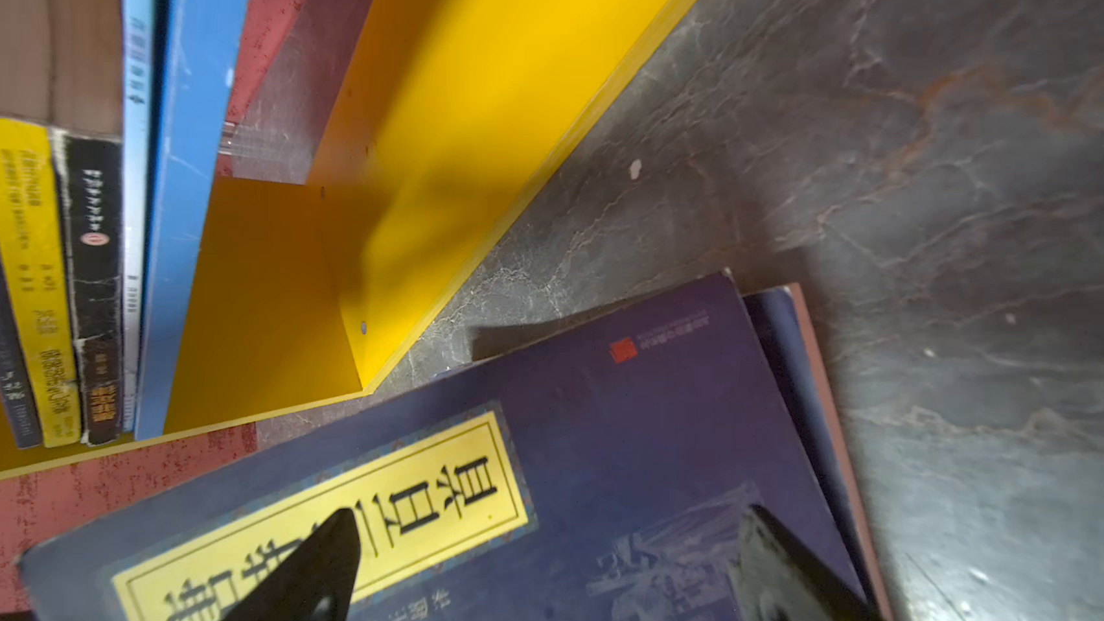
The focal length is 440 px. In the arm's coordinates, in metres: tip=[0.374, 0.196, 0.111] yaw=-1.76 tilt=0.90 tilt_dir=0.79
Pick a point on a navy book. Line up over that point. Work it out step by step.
Navy book: pixel (551, 486)
Where the gripper would land: (657, 468)
Error right in the picture ≈ -0.021 m
Error up in the picture ≈ -0.004 m
Picture right, in the arm's axes = (cos(yaw), sin(yaw)) = (cos(-1.76), sin(-1.76)) = (-0.188, -0.982)
Picture up, in the arm's axes = (-sin(yaw), cos(yaw)) = (0.982, -0.188)
Move = error right · picture right + error up · picture up = -0.021 · (-0.188, -0.982) + (-0.004) · (0.982, -0.188) = (0.000, 0.021) m
Goal = tip + move = (0.374, 0.196) + (0.000, 0.021) = (0.374, 0.217) m
Distance to move = √(0.000² + 0.021²) = 0.021 m
Lined up already (within 0.02 m)? 0.021 ≥ 0.02, so no
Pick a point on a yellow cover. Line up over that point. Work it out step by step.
Yellow cover: pixel (50, 365)
Where the gripper would land: (657, 468)
Error right in the picture ≈ -0.204 m
Error up in the picture ≈ 0.020 m
Picture right, in the arm's axes = (cos(yaw), sin(yaw)) = (cos(-1.76), sin(-1.76)) = (-0.188, -0.982)
Picture up, in the arm's axes = (-sin(yaw), cos(yaw)) = (0.982, -0.188)
Move = error right · picture right + error up · picture up = -0.204 · (-0.188, -0.982) + 0.020 · (0.982, -0.188) = (0.058, 0.197) m
Goal = tip + move = (0.374, 0.196) + (0.058, 0.197) = (0.432, 0.393) m
Distance to move = √(0.058² + 0.197²) = 0.205 m
Lined up already (within 0.02 m)? 0.205 ≥ 0.02, so no
